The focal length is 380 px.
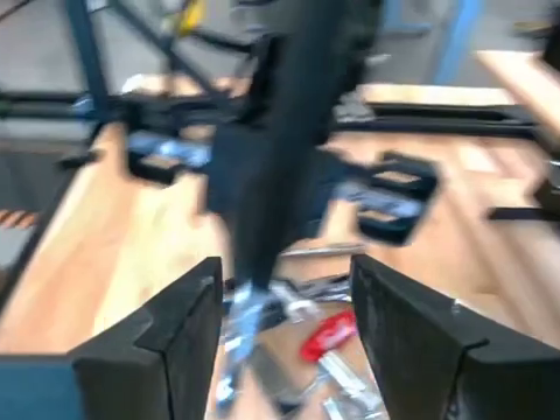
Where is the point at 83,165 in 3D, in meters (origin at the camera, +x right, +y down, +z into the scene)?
(-0.283, -0.065, 0.523)

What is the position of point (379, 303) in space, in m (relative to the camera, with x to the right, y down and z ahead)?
(0.023, 0.022, 0.090)

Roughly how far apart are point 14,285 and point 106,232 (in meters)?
0.108

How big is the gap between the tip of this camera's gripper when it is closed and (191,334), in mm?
48

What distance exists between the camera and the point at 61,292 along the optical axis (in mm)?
371

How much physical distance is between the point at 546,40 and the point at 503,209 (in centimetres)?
21.5

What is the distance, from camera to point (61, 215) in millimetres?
450

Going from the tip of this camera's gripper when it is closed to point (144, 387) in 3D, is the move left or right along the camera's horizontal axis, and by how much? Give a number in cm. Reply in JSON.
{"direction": "left", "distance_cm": 1.9}

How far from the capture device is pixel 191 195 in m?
0.496

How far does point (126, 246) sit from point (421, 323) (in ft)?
1.334

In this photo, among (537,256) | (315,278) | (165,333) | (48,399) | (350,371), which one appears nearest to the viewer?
(48,399)

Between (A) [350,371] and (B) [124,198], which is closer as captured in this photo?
(A) [350,371]

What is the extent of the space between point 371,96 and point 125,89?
1.509 ft

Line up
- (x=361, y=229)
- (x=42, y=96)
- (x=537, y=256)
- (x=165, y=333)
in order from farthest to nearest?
(x=42, y=96)
(x=537, y=256)
(x=361, y=229)
(x=165, y=333)

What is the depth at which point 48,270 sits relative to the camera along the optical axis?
0.390 metres

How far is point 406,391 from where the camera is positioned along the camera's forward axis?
7.9 cm

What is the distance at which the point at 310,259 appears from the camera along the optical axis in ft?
1.423

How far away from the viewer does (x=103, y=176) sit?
50.9 centimetres

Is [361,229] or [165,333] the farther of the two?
[361,229]

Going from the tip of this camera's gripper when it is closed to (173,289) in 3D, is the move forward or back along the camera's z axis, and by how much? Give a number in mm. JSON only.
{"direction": "back", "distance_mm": 32}

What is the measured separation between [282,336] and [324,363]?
50 millimetres

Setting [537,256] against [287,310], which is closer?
[287,310]

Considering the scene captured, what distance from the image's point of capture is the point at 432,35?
116.95 inches

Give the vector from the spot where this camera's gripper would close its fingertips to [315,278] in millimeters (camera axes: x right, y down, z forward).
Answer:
(36, 55, 305)

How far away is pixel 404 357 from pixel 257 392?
0.901 ft

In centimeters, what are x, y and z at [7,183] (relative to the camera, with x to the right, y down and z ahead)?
(-109.3, -10.6, 142.9)

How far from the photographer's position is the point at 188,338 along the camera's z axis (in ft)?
0.208
